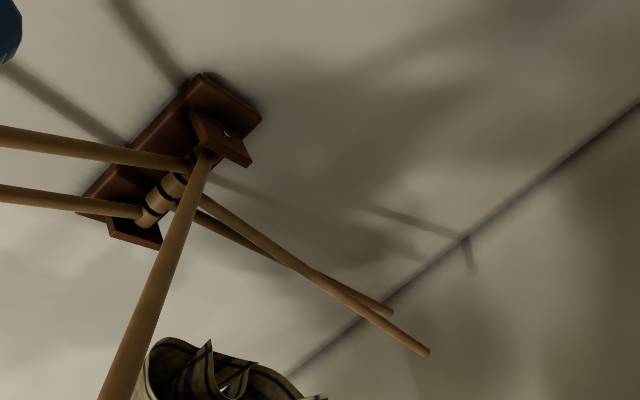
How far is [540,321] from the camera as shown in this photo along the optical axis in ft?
3.326

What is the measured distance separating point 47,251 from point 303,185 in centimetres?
34.2

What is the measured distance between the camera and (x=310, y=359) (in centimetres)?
126.5

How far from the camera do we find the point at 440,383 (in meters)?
1.082

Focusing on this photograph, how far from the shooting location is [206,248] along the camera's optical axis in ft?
2.621

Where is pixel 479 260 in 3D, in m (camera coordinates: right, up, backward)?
(0.325, -0.123, -1.114)

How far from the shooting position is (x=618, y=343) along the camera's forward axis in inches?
36.76

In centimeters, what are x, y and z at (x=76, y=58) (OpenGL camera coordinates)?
(-22.5, 13.1, -50.6)

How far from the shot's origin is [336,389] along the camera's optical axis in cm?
120.5

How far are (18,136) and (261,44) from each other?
0.885ft

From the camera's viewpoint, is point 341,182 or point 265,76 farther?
point 341,182

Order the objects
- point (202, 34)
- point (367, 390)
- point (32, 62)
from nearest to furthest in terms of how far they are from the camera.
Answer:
1. point (32, 62)
2. point (202, 34)
3. point (367, 390)

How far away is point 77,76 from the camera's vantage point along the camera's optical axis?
52.0 centimetres

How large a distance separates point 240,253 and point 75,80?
15.49 inches

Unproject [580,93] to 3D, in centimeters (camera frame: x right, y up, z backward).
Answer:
(44.0, 18.0, -92.4)

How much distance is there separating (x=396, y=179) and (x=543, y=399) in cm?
48.3

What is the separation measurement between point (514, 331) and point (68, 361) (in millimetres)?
783

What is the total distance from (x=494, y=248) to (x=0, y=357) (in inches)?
34.63

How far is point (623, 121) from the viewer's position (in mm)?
1040

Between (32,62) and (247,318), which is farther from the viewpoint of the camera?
(247,318)

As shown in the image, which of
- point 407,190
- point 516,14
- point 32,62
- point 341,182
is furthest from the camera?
point 407,190

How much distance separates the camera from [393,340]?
116.5cm

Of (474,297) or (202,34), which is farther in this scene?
(474,297)
